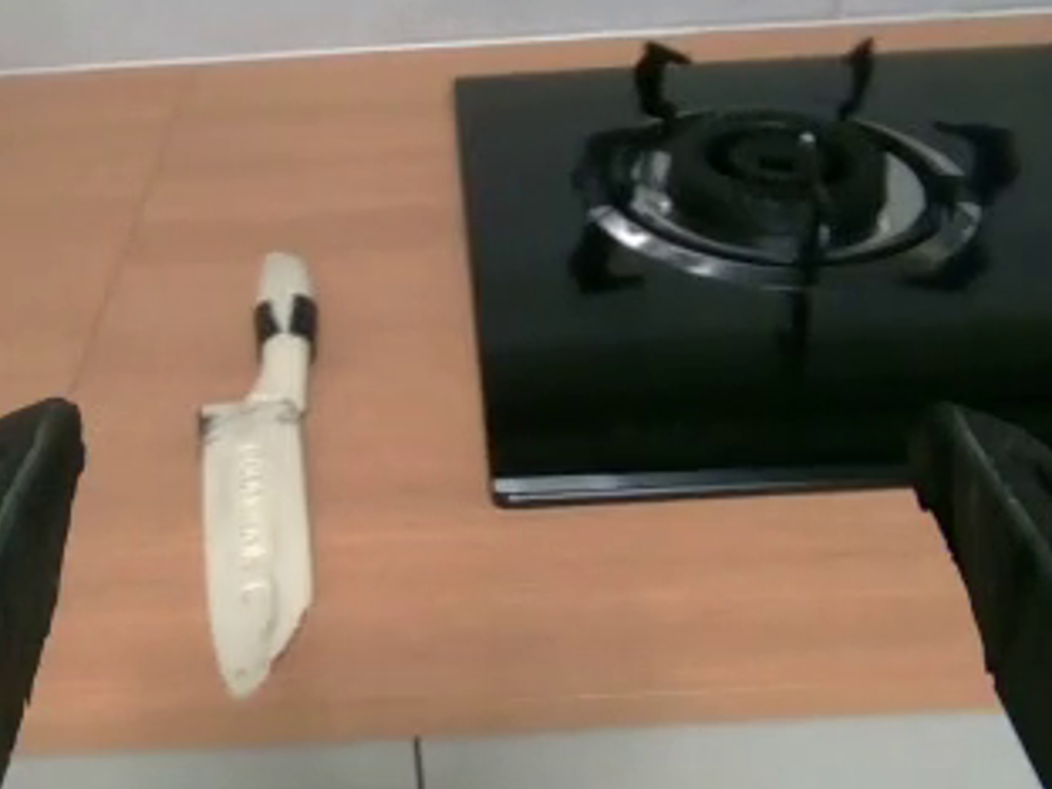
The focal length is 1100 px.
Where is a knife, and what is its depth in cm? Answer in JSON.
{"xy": [257, 477], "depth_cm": 43.4}
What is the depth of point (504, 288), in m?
0.54
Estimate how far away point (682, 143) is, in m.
0.61
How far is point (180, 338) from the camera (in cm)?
52.5
